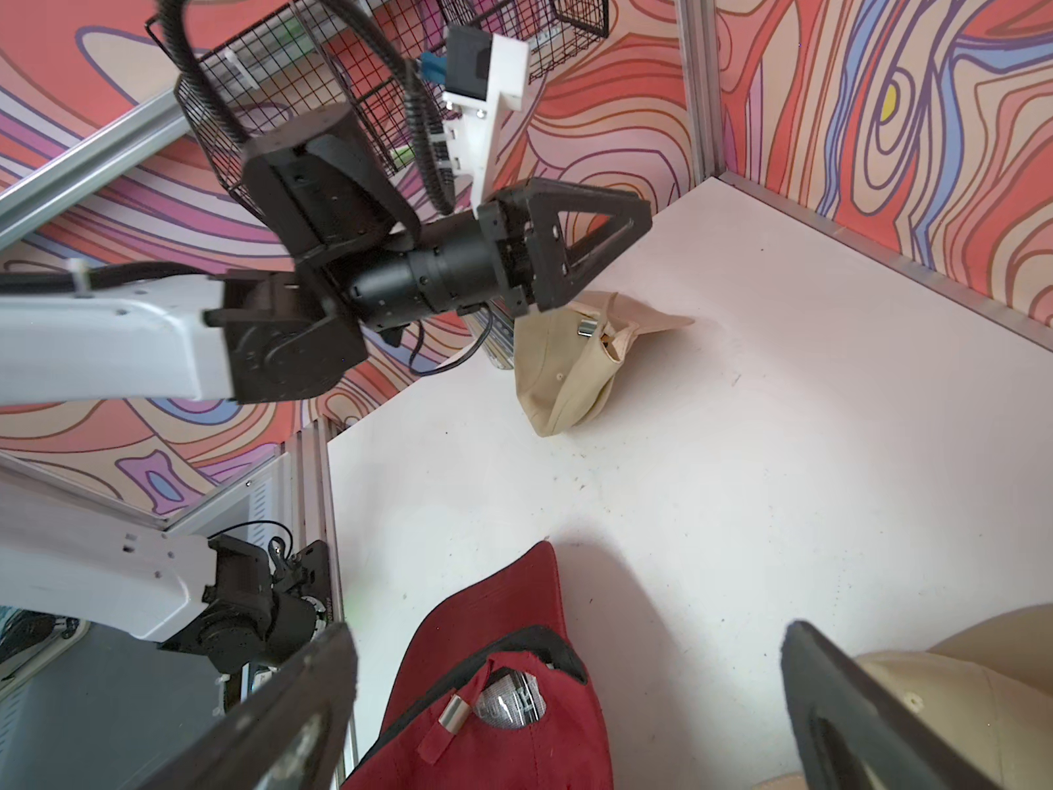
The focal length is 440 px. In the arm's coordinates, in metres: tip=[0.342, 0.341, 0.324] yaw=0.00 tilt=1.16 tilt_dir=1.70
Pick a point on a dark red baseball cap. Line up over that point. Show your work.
Dark red baseball cap: pixel (491, 717)
Where the gripper would land: (696, 741)
Offset right in the picture ≈ -0.160 m
Offset up in the picture ≈ 0.015 m
Picture right, in the arm's axes = (cos(yaw), sin(yaw)) = (cos(0.00), sin(0.00)) = (1.000, 0.000)
Picture up, in the arm's axes = (-sin(yaw), cos(yaw)) = (0.000, 1.000)
Move = offset right * picture right + offset up * picture up = -0.160 * (1.000, 0.000) + 0.015 * (0.000, 1.000) = (-0.160, 0.015) m
Target = tip + move = (0.342, 0.341) + (-0.160, 0.015) = (0.182, 0.356) m
Distance to move = sqrt((-0.160)^2 + 0.015^2) = 0.161 m
Lined up before moving (within 0.02 m)? 0.161 >= 0.02, so no
